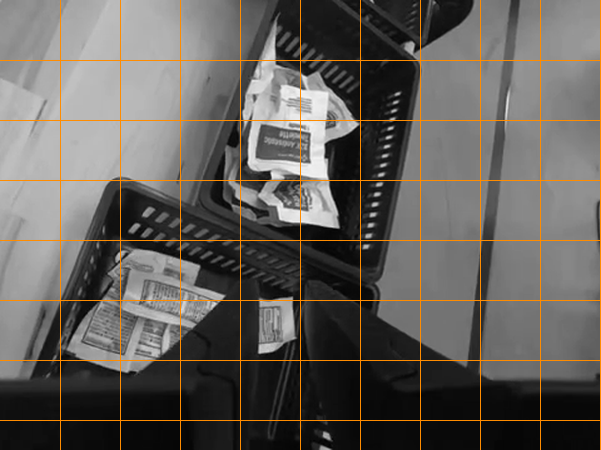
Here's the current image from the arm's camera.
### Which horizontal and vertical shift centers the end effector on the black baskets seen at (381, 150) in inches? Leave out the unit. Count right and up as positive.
(3.1, 0.3)

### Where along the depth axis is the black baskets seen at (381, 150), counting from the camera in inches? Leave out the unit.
10.4

